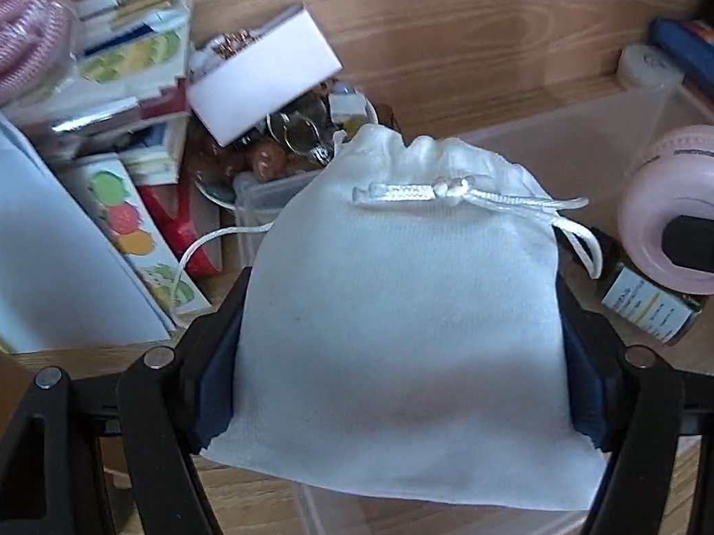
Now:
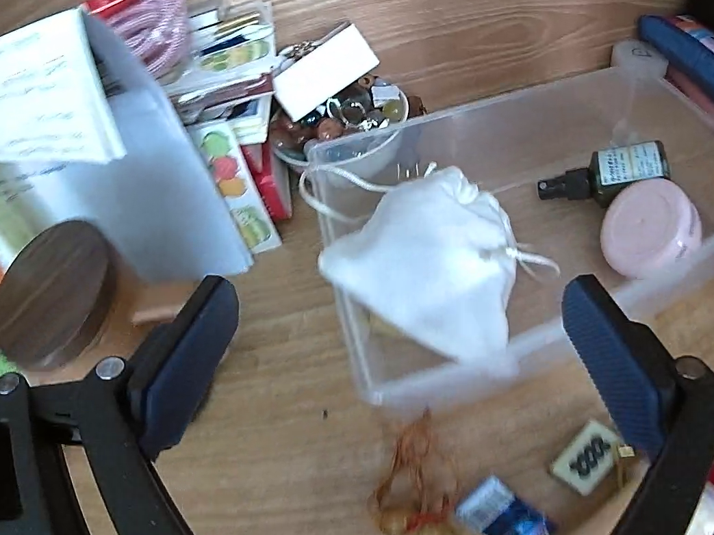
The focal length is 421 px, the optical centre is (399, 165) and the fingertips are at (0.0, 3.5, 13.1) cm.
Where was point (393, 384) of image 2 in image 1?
out of view
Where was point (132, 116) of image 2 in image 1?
out of view
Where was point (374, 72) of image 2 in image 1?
[333, 77]
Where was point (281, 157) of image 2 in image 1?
[206, 195]
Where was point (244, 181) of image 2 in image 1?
[150, 235]
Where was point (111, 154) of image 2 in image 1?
out of view
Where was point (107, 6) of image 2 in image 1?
out of view
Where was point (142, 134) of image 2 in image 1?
[2, 179]
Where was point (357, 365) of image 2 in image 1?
out of view
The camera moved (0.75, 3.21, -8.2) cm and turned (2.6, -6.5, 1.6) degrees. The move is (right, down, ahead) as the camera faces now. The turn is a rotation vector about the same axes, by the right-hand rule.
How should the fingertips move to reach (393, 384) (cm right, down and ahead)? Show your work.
Same point in image 1: out of view, so can't triangulate
Estimated depth ≈ 14.5 cm
Right of the camera ≈ -0.2 cm
Down from the camera ≈ 8.3 cm
Offset = (right, down, depth) - fingertips = (-0.2, 8.3, 14.5) - (0.0, 3.5, 13.1) = (-0.2, 4.8, 1.4) cm
If I closed now, would that point be between the fingertips? no
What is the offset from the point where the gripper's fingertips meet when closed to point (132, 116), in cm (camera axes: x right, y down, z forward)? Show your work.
Same point in image 1: out of view, so can't triangulate
Estimated depth ≈ 19.3 cm
Right of the camera ≈ -14.4 cm
Down from the camera ≈ -2.6 cm
Offset = (right, down, depth) - fingertips = (-14.4, -2.6, 19.3) - (0.0, 3.5, 13.1) = (-14.4, -6.1, 6.2) cm
If I closed now, would that point be between the fingertips? no
